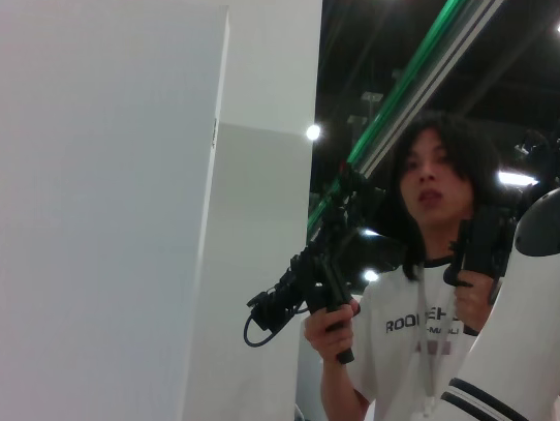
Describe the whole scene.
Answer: Large, pale, flat surfaces fill the left side of the view. On the right, a person in a white T-shirt with dark lettering holds black devices with a cable hanging from one of them. Above is a dark ceiling with bright lights and a green strip running diagonally.
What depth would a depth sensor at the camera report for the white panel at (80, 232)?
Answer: 82 cm.
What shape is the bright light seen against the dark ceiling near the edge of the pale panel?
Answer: It looks round.
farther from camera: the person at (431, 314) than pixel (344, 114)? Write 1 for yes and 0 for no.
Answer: 0
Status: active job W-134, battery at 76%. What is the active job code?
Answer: The active job code is W-134.
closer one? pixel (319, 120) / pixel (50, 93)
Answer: Pixel (50, 93) is nearer the lens.
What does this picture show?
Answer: A person with long dark hair and a white T-shirt holds black handheld devices beside a large pale panel.
